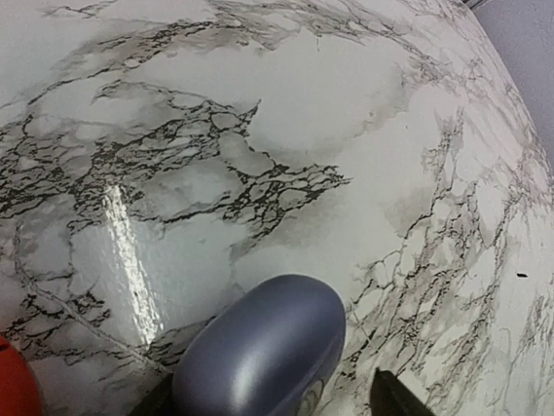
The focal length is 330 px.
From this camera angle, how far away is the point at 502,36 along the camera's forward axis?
0.51m

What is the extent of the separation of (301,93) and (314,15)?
0.259ft

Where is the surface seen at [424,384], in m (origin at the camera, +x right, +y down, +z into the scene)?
(0.081, 0.095, 0.149)

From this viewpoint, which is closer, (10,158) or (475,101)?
(10,158)

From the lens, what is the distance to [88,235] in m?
0.10

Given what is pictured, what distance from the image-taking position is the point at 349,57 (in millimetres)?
197

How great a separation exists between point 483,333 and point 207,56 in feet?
0.80

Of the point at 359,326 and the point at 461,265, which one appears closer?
the point at 359,326

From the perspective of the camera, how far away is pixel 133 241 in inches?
4.07

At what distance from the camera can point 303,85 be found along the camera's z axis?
6.55 inches

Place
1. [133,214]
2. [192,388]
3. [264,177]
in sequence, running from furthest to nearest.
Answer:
[264,177] > [133,214] > [192,388]

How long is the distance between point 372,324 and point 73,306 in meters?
0.12

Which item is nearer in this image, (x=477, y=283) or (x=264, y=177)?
(x=264, y=177)

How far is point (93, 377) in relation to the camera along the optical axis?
3.26 inches

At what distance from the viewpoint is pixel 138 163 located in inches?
4.41

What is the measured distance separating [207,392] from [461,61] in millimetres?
409

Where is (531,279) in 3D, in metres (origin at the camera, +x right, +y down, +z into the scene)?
(0.259, 0.070, 0.260)

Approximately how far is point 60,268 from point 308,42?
175 millimetres

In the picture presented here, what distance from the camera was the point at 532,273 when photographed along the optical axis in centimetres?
26.5

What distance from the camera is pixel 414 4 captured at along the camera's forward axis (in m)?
0.31

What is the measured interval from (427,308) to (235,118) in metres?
0.14

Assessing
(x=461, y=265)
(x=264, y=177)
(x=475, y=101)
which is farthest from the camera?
(x=475, y=101)

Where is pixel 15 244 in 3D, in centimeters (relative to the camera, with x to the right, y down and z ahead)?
(-8.4, 1.1, 8.2)
